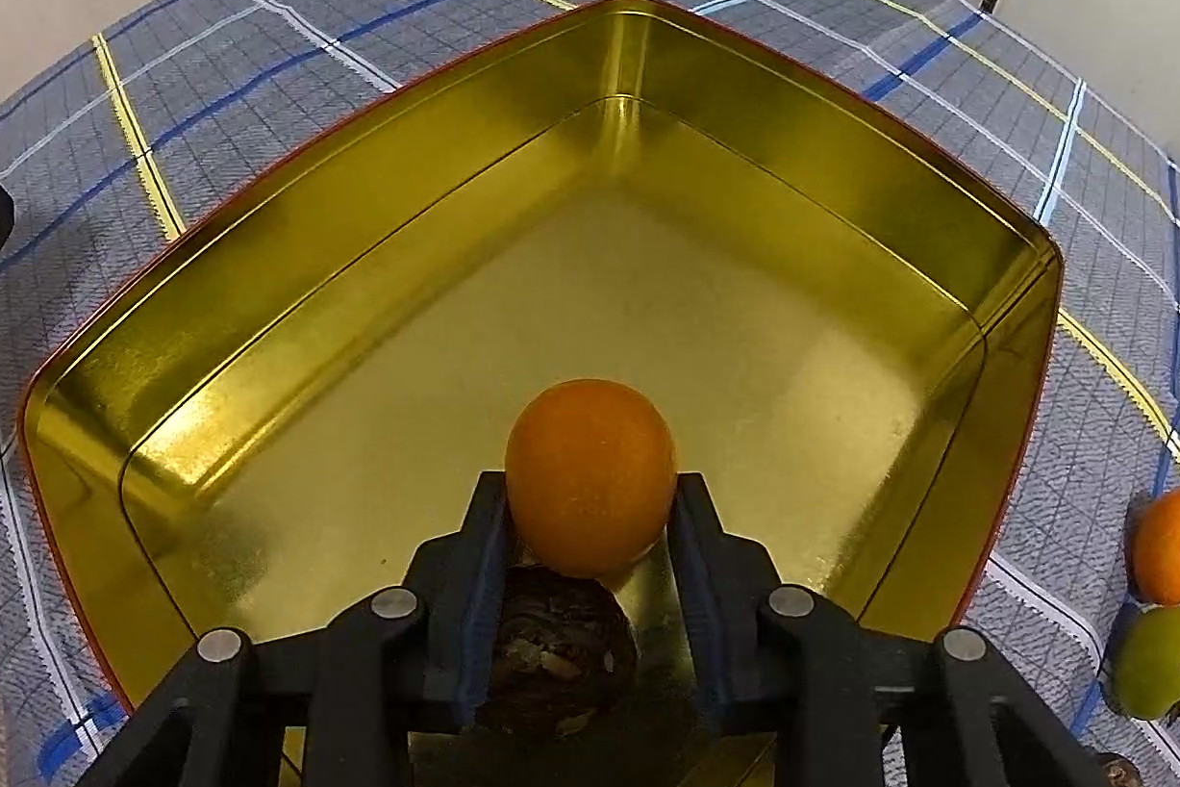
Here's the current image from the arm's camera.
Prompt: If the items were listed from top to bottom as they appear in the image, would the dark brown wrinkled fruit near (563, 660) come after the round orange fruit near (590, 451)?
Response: Yes

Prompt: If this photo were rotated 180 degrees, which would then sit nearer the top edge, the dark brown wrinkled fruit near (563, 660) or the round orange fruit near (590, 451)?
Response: The dark brown wrinkled fruit

